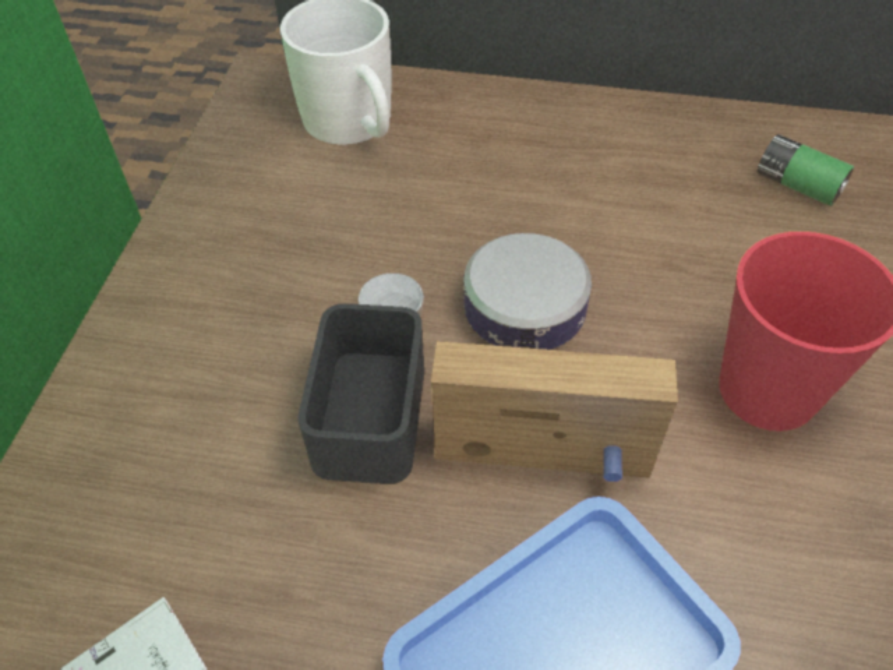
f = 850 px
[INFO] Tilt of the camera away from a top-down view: 38°
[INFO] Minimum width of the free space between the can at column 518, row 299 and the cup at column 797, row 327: 9.0 centimeters
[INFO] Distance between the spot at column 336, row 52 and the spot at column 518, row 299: 30.7 centimeters
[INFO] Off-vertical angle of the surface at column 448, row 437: 0°
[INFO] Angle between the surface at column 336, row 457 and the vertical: 0°
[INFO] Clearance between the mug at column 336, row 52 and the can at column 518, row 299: 13.9 centimeters
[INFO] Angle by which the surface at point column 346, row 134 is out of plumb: 6°
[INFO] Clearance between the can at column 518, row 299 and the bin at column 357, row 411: 4.2 centimeters
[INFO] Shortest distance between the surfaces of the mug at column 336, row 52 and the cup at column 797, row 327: 29.5 centimeters
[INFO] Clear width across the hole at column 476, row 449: 1.7 centimeters
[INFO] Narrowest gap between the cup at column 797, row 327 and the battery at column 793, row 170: 14.5 centimeters
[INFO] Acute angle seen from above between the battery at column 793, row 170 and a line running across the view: 39°
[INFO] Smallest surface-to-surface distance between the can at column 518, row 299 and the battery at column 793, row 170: 18.4 centimeters
